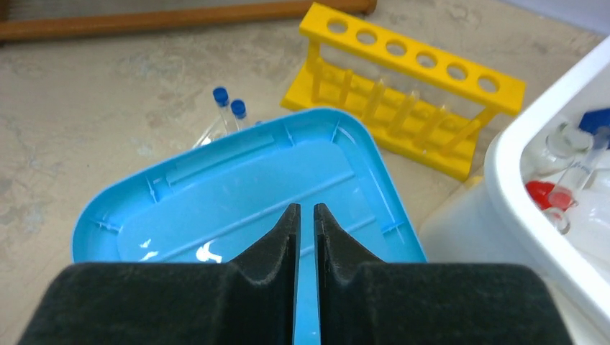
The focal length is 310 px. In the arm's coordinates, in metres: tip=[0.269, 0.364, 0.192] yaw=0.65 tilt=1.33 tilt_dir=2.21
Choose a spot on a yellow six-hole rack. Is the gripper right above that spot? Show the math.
Yellow six-hole rack: at (416, 129)
Going straight down, the gripper lands at: (302, 253)
Gap right in the image ~ 0.131 m
Gap up in the image ~ 0.151 m
Image right, in the arm's axes = (cos(yaw), sin(yaw)) = (cos(0.65), sin(0.65)) = (0.796, 0.605)
Image up, in the arm's axes = (-sin(yaw), cos(yaw)) = (-0.605, 0.796)
Move = gap right * image right + gap up * image up = 0.131 * (0.796, 0.605) + 0.151 * (-0.605, 0.796) = (0.013, 0.199) m
New position = tip + move = (0.269, 0.364) + (0.013, 0.199) = (0.282, 0.563) m
Distance to move = sqrt(0.013**2 + 0.199**2) = 0.199 m
Lined up (within 0.02 m)? 0.199 >= 0.02, so no
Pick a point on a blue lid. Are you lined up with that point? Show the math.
Blue lid: at (238, 107)
Going straight down, the gripper lands at: (302, 253)
Gap right in the image ~ -0.058 m
Gap up in the image ~ 0.123 m
Image right, in the arm's axes = (cos(yaw), sin(yaw)) = (cos(0.65), sin(0.65)) = (0.796, 0.605)
Image up, in the arm's axes = (-sin(yaw), cos(yaw)) = (-0.605, 0.796)
Move = gap right * image right + gap up * image up = -0.058 * (0.796, 0.605) + 0.123 * (-0.605, 0.796) = (-0.121, 0.063) m
New position = tip + move = (0.269, 0.364) + (-0.121, 0.063) = (0.148, 0.427) m
Distance to move = sqrt((-0.121)**2 + 0.063**2) = 0.136 m
Lined up (within 0.02 m)? 0.136 >= 0.02, so no
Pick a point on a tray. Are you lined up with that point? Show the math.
Tray: at (187, 212)
Going straight down, the gripper lands at: (302, 253)
Gap right in the image ~ -0.088 m
Gap up in the image ~ 0.027 m
Image right, in the arm's axes = (cos(yaw), sin(yaw)) = (cos(0.65), sin(0.65)) = (0.796, 0.605)
Image up, in the arm's axes = (-sin(yaw), cos(yaw)) = (-0.605, 0.796)
Move = gap right * image right + gap up * image up = -0.088 * (0.796, 0.605) + 0.027 * (-0.605, 0.796) = (-0.086, -0.032) m
New position = tip + move = (0.269, 0.364) + (-0.086, -0.032) = (0.183, 0.332) m
Distance to move = sqrt((-0.086)**2 + (-0.032)**2) = 0.092 m
Lined up (within 0.02 m)? 0.092 >= 0.02, so no
